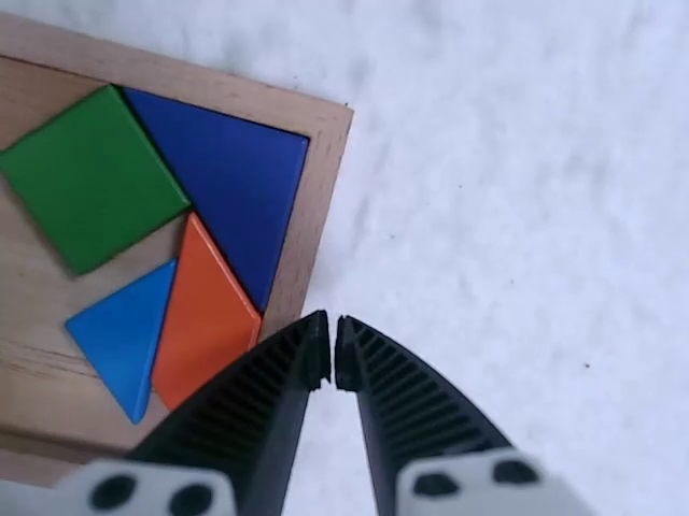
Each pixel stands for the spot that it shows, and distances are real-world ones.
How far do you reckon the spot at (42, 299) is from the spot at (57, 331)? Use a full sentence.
The direct distance between the spot at (42, 299) and the spot at (57, 331) works out to 1.0 centimetres.
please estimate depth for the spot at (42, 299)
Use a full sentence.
In camera coordinates, the spot at (42, 299) has a depth of 13.3 centimetres.
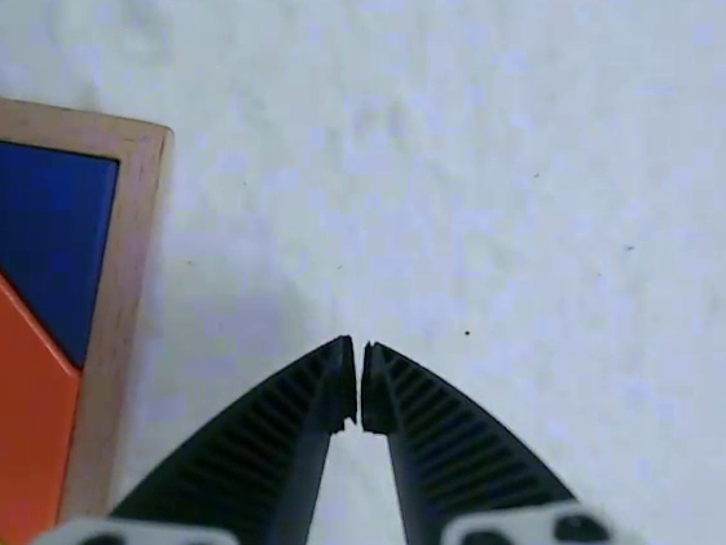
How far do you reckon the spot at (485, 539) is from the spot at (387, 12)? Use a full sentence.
The direct distance between the spot at (485, 539) and the spot at (387, 12) works out to 12.5 centimetres.
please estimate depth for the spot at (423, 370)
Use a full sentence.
In camera coordinates, the spot at (423, 370) has a depth of 11.6 centimetres.
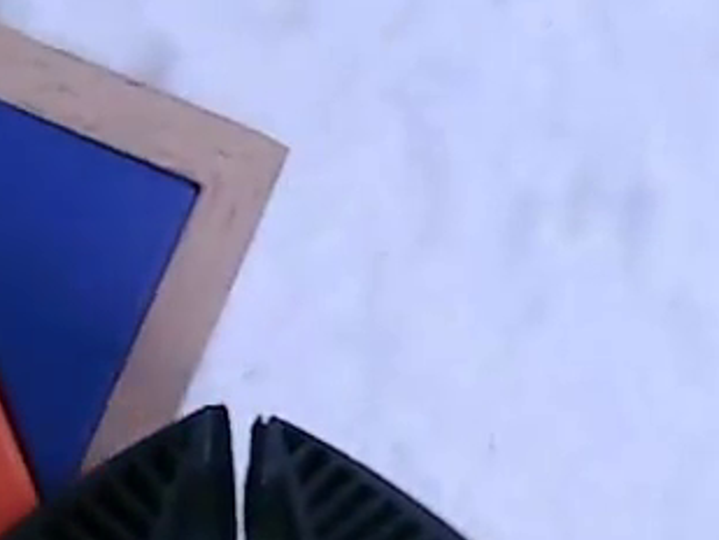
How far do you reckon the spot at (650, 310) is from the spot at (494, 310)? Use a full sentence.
The direct distance between the spot at (650, 310) and the spot at (494, 310) works out to 2.4 centimetres.
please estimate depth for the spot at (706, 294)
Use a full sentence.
In camera coordinates, the spot at (706, 294) has a depth of 16.4 centimetres.
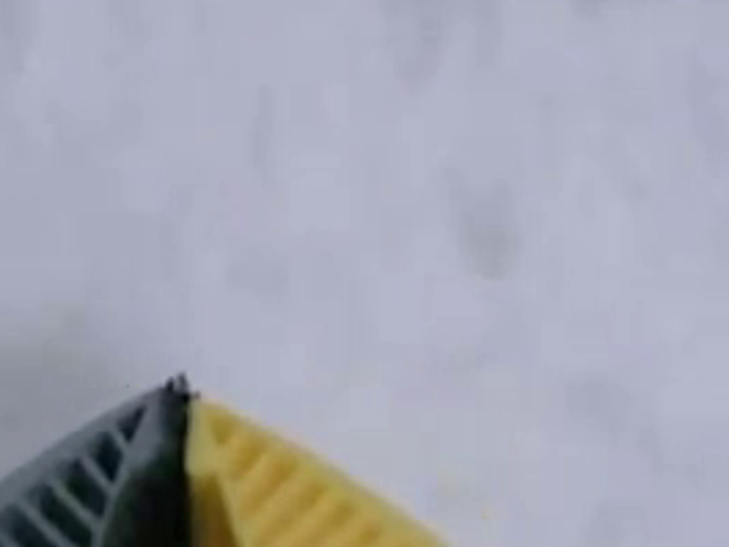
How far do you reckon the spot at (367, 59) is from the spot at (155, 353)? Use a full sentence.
The direct distance between the spot at (367, 59) and the spot at (155, 353) works out to 4.0 centimetres.
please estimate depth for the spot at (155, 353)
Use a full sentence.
In camera coordinates, the spot at (155, 353) has a depth of 13.7 centimetres.
